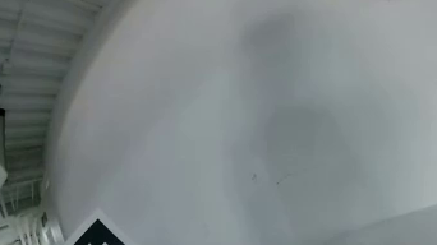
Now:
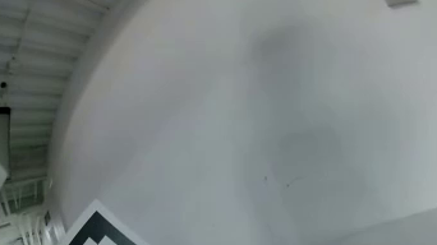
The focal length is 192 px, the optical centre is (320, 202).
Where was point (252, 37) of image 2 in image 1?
[244, 30]
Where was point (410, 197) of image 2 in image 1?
[408, 194]
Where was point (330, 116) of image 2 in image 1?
[323, 110]
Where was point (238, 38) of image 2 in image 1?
[230, 32]
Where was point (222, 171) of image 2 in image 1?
[214, 168]
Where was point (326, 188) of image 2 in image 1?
[320, 185]
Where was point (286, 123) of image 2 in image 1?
[278, 117]
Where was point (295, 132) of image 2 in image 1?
[288, 126]
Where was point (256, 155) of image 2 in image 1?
[247, 151]
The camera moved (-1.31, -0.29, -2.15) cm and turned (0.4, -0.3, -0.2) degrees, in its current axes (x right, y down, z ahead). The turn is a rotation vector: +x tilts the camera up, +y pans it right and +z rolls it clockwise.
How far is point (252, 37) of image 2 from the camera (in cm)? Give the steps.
In image 1: (244, 30)
Lens distortion: too large to triangulate
Depth ≈ 43.6 cm
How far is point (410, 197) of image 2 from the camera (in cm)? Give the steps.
In image 1: (408, 194)
Lens distortion: too large to triangulate
Depth ≈ 45.0 cm
